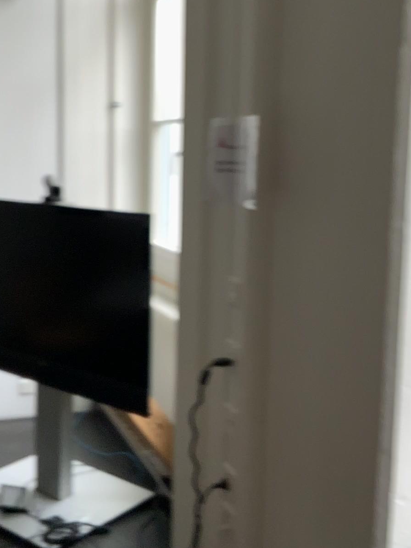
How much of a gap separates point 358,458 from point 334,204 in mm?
562

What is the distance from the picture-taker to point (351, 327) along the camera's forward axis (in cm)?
165

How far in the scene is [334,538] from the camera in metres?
1.76

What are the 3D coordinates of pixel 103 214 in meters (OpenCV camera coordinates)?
(-0.44, -0.26, 3.15)

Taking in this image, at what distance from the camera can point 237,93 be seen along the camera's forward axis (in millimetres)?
2205

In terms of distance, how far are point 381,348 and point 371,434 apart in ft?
0.64

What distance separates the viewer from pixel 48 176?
4326 mm

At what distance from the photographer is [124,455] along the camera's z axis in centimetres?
395

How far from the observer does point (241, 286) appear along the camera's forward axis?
2.09m

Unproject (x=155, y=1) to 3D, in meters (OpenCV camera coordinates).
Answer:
(-0.30, -1.66, 4.41)

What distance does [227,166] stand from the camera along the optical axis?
220cm

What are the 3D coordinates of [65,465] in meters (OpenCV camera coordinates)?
(-0.69, 0.94, 3.66)

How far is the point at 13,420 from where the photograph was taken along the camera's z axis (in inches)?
173

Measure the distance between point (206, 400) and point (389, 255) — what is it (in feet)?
3.82

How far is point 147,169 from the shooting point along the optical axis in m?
4.57

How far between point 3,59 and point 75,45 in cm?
43

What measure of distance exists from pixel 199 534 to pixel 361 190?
1445 mm
